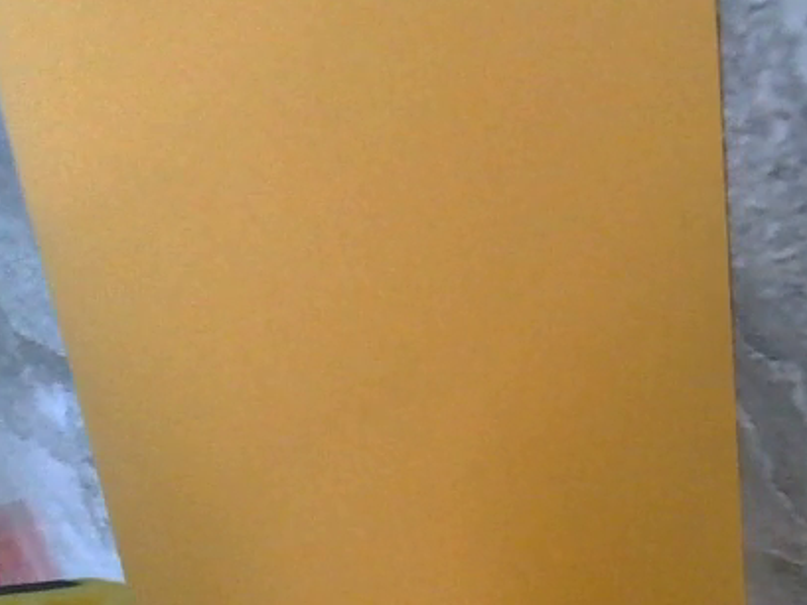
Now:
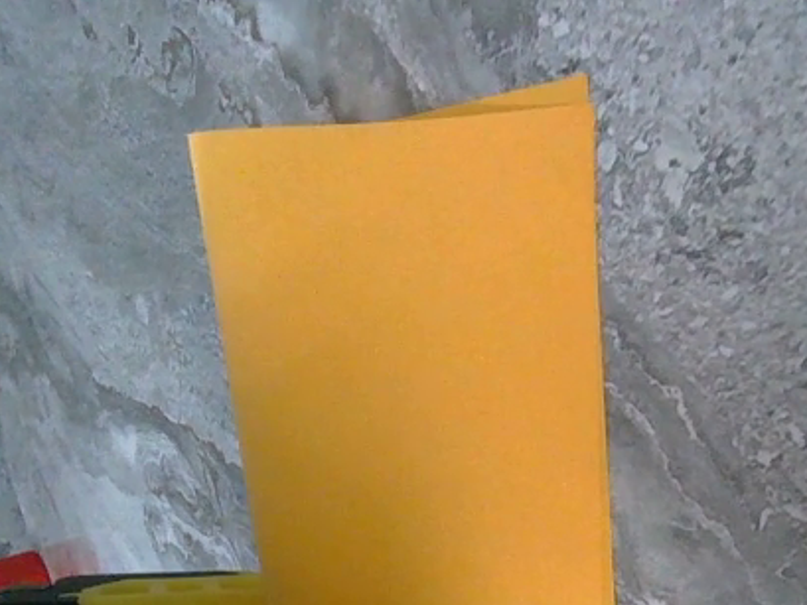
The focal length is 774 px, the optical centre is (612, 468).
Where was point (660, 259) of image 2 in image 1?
[780, 173]
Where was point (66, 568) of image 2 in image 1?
[2, 535]
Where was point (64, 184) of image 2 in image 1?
out of view
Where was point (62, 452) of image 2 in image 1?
out of view
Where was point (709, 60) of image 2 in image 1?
out of view
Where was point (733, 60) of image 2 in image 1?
out of view
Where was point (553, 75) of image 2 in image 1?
out of view
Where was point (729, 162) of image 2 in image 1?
out of view
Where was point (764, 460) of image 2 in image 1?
out of view
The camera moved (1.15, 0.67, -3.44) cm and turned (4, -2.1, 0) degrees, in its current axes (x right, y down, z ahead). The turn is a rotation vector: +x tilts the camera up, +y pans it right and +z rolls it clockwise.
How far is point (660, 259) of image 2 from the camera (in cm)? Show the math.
Same point in image 1: (780, 173)
Lens distortion: small
Corrected for the turn = (780, 173) rotated by (-4, 2.1, 0) degrees = (806, 231)
Disparity in x = 806 - 660 = 146 px
Pixels from centre = 806 - 612 = 194 px
Depth = (focal length · move right - pixels from centre · move ahead) / disparity = (774 · 1.15 - 194 · (-3.44)) / 146 = (890.1 - (-667.36)) / 146 = 1557.46 / 146 = 10.7 cm
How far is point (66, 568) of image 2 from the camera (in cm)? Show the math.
Same point in image 1: (2, 535)
Lens distortion: too large to triangulate
Depth ≈ 47.4 cm
